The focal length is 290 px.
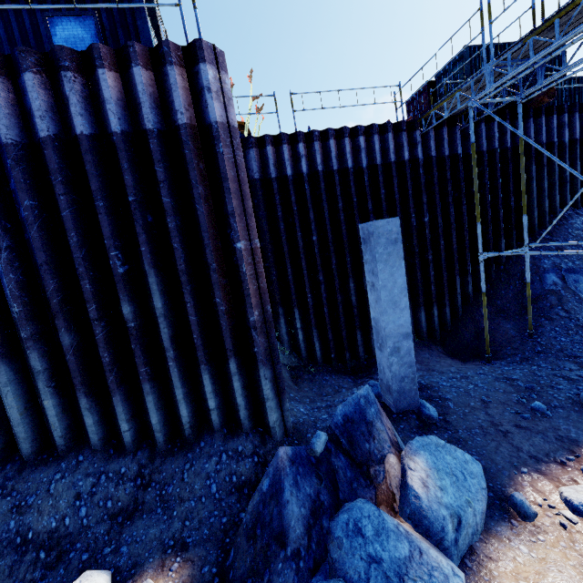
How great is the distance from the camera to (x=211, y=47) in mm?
4734

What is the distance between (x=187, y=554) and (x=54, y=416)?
302 centimetres

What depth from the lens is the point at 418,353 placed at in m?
9.86

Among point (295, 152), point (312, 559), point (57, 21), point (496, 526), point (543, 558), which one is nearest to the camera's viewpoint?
point (312, 559)

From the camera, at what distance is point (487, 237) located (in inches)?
416

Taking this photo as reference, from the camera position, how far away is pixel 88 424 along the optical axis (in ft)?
16.1

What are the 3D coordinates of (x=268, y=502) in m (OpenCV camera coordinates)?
(-0.29, 2.61, 3.60)

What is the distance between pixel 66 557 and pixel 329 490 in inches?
153

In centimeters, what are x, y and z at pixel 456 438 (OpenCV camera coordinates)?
(323, 287, 569)

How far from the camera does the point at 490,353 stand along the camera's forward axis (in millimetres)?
8438

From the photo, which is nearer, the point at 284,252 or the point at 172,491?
the point at 172,491

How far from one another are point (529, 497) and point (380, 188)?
8349 millimetres

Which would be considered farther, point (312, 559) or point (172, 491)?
point (172, 491)

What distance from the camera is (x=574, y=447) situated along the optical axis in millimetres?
4996

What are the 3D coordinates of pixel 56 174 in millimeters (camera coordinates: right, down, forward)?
(-3575, -1777, 4426)

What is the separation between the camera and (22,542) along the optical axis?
4.12 metres

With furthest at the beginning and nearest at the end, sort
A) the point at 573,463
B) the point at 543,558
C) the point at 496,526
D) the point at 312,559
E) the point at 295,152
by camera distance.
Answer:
1. the point at 295,152
2. the point at 573,463
3. the point at 496,526
4. the point at 543,558
5. the point at 312,559

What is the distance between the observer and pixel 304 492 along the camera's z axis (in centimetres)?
353

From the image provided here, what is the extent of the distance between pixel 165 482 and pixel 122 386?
5.73ft

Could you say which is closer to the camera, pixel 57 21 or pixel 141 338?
pixel 141 338

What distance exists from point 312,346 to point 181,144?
7098 millimetres

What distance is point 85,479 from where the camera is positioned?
185 inches

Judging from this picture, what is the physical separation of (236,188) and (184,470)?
194 inches
